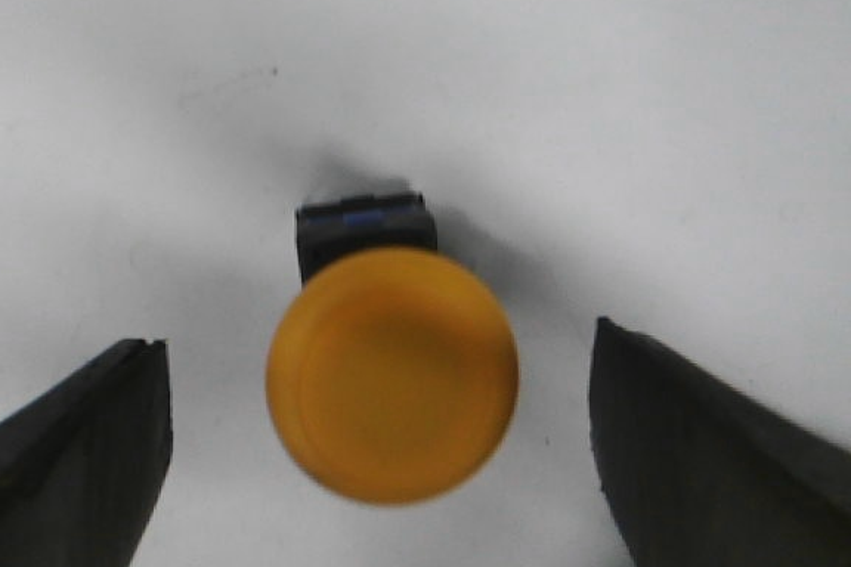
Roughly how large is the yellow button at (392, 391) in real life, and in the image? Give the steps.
Actual span ~ 3.9 cm
Opposite edges: (392, 248), (392, 502)
Apparent span = 502 - 248 = 254 px
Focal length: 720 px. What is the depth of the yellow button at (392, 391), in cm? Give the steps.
Distance from the camera = focal length * actual span / apparent span = 720 * 3.9 / 254 = 11.1 cm
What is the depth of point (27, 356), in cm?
18.0
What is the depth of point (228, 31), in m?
0.17
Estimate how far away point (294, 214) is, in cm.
17.6
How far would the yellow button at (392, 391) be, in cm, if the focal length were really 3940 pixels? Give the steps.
Distance from the camera = focal length * actual span / apparent span = 3940 * 3.9 / 254 = 60.5 cm
